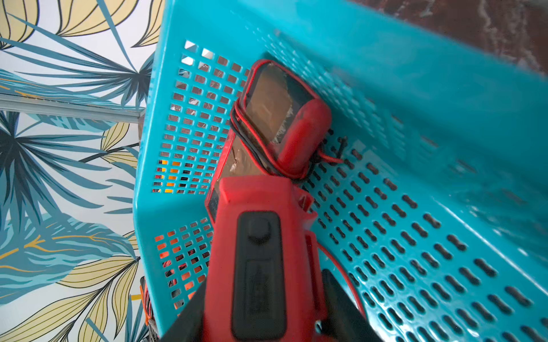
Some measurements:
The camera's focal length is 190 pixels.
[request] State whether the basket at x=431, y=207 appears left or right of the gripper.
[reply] Right
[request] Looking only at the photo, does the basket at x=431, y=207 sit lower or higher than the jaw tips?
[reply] Higher
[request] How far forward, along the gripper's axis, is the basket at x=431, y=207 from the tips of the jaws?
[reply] Roughly 3.6 cm
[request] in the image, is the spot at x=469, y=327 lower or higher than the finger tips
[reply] Lower
